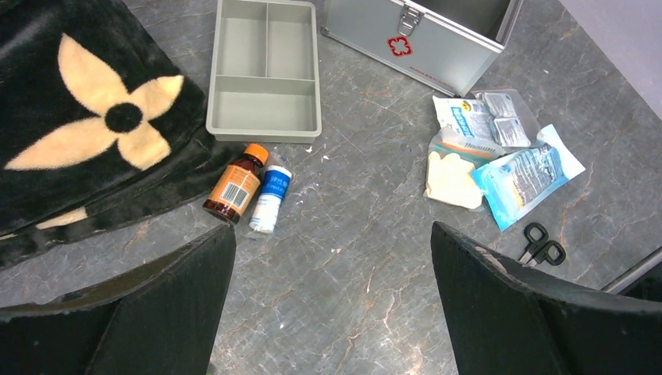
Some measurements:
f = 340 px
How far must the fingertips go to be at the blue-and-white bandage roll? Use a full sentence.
The gap from the gripper tips to the blue-and-white bandage roll is around 0.276 metres.
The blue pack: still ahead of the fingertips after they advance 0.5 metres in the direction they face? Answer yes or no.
No
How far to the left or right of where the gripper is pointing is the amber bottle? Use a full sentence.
The TCP must translate sideways to align with the amber bottle, by 0.121 metres to the left.
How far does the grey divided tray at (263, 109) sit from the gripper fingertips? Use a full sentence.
Right now, the grey divided tray is 0.363 metres from the gripper tips.
